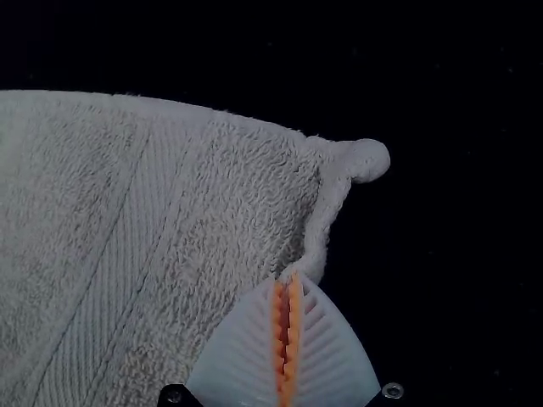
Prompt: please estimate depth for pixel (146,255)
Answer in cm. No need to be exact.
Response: 14 cm

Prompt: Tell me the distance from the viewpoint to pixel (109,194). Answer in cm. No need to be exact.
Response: 14 cm

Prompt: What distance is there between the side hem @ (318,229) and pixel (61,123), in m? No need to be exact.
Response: 0.11 m

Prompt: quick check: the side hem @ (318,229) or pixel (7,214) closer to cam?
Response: the side hem @ (318,229)

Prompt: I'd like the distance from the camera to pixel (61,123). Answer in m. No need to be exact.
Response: 0.16 m

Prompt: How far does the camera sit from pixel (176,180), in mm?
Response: 141 mm

